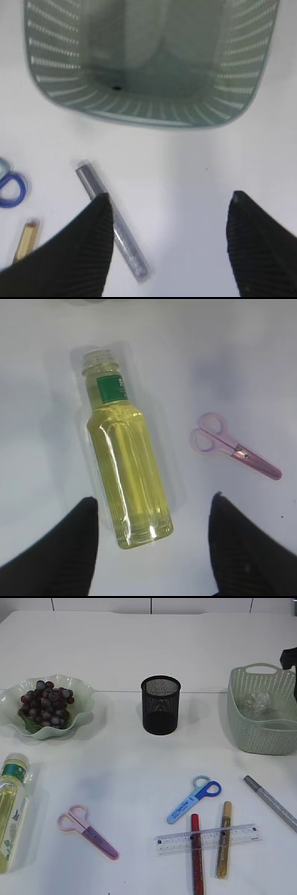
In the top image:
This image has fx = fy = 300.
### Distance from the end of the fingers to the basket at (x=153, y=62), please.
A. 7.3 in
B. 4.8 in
A.

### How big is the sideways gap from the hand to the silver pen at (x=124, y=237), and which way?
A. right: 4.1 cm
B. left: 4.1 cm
B.

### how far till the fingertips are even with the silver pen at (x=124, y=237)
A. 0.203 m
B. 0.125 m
B.

